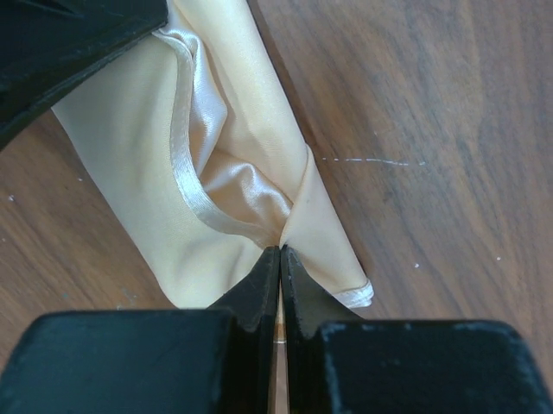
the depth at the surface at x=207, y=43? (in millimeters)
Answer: In camera coordinates, the surface at x=207, y=43 has a depth of 134 mm.
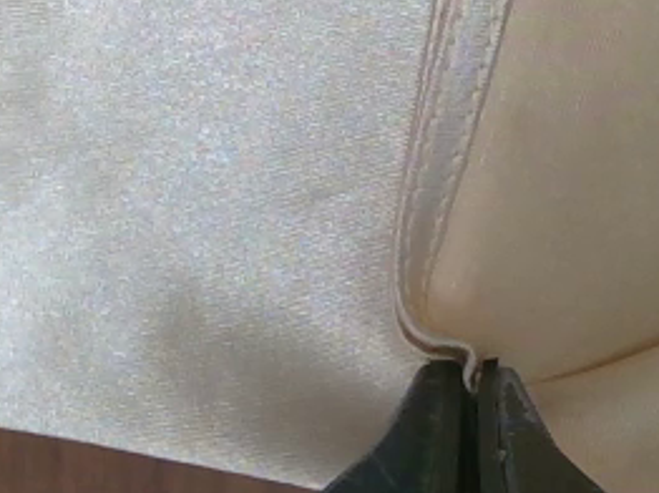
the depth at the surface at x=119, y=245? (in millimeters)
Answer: In camera coordinates, the surface at x=119, y=245 has a depth of 149 mm.
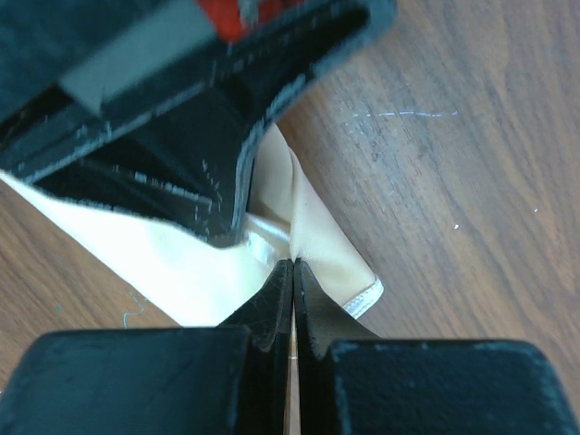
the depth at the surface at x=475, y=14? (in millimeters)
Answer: In camera coordinates, the surface at x=475, y=14 has a depth of 146 mm.
